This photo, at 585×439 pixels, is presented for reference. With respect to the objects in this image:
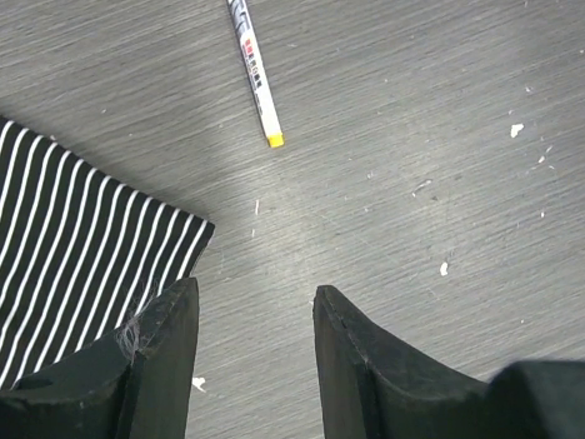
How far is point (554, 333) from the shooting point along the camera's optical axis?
0.37m

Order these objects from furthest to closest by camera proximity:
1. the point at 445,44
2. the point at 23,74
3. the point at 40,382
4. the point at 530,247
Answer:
the point at 530,247
the point at 445,44
the point at 23,74
the point at 40,382

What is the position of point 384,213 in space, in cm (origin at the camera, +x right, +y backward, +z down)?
(6.2, -33.9, -0.4)

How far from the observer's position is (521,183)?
35.0cm

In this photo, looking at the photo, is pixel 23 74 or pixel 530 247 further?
pixel 530 247

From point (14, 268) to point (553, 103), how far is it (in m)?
0.38

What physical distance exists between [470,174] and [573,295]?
4.75 inches

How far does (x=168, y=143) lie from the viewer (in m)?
0.31

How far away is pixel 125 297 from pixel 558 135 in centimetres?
31.3

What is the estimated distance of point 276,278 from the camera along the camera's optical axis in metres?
0.33

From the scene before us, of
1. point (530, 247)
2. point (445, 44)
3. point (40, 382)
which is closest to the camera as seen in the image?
point (40, 382)

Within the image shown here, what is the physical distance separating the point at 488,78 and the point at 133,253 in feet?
0.86

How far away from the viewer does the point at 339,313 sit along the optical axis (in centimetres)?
11.6

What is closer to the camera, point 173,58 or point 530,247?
point 173,58

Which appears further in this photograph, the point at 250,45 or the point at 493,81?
the point at 493,81

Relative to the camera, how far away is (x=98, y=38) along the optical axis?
29.9 cm

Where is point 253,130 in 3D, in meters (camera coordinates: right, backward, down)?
(-0.026, -0.320, -0.058)

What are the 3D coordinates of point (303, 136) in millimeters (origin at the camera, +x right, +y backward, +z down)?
(6, -325, -54)

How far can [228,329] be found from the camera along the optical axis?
332 millimetres

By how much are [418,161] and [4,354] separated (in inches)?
11.88

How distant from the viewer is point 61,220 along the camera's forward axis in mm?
299

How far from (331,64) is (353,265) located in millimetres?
134

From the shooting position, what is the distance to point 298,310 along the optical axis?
0.34 meters
